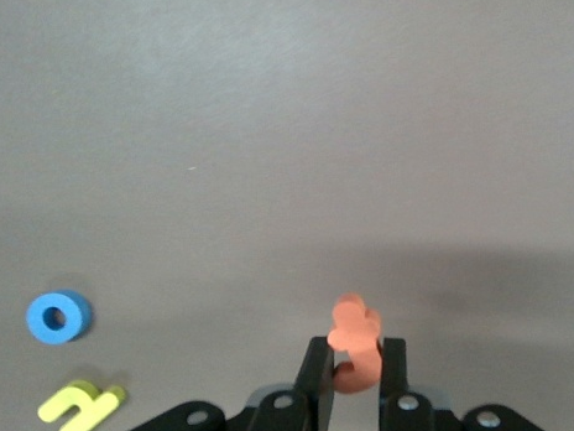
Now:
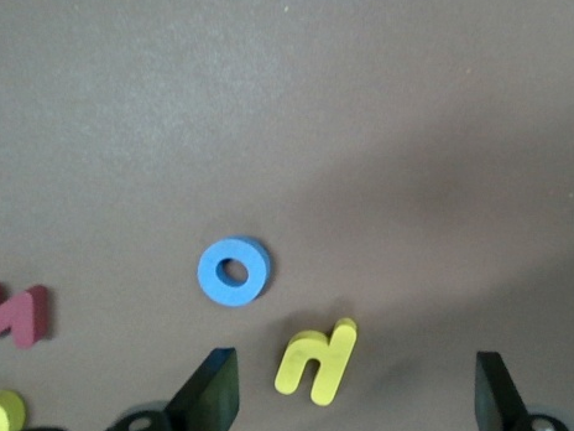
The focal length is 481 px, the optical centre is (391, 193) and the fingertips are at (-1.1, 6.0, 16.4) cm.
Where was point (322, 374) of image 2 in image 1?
[77, 419]
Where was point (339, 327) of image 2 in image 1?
[108, 392]
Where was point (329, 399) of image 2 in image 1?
out of view
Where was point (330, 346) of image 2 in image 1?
[94, 402]
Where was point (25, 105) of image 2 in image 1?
out of view
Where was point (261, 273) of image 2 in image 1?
[76, 325]
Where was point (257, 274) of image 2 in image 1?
[73, 325]
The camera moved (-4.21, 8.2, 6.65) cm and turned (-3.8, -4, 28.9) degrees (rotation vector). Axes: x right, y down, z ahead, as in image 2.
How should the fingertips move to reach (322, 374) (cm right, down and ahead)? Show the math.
Same point in image 1: (77, 419)
Lens distortion: small
With the camera's turn undone = (77, 419) rotated by (3.8, 4, -28.9) degrees = (260, 482)
Shift in y = 482 - 374 = 108 px
Pixels from centre = 482 - 193 = 289 px
Depth = (focal length × move down - pixels from centre × move ahead) / shift = (481 × 8.2 - 289 × 6.65) / 108 = (3944.2 - 1921.85) / 108 = 2022.35 / 108 = 18.7 cm
Right of the camera = (x - centre x) × depth / focal length = (322 - 391) × 18.7 / 481 = -2.7 cm
Down from the camera = (y - centre y) × depth / focal length = (374 - 193) × 18.7 / 481 = 7.0 cm
Offset = (right, down, depth) - fingertips = (-2.7, 7.0, 18.7) - (-1.1, 6.0, 16.4) = (-1.6, 1.0, 2.3) cm
Is that point where the fingertips would close? no
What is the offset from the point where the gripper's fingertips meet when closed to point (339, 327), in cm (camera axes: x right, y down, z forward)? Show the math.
Same point in image 1: (108, 392)
Lens distortion: small
With the camera's turn undone = (108, 392) rotated by (3.8, 4, -28.9) degrees = (272, 448)
Shift in y = 448 - 327 = 121 px
Pixels from centre = 448 - 193 = 255 px
Depth = (focal length × move down - pixels from centre × move ahead) / shift = (481 × 8.2 - 255 × 6.65) / 121 = (3944.2 - 1695.75) / 121 = 2248.45 / 121 = 18.6 cm
Right of the camera = (x - centre x) × depth / focal length = (339 - 391) × 18.6 / 481 = -2.0 cm
Down from the camera = (y - centre y) × depth / focal length = (327 - 193) × 18.6 / 481 = 5.2 cm
Offset = (right, down, depth) - fingertips = (-2.0, 5.2, 18.6) - (-1.1, 6.0, 16.4) = (-0.9, -0.8, 2.2) cm
Is that point where the fingertips would close? no
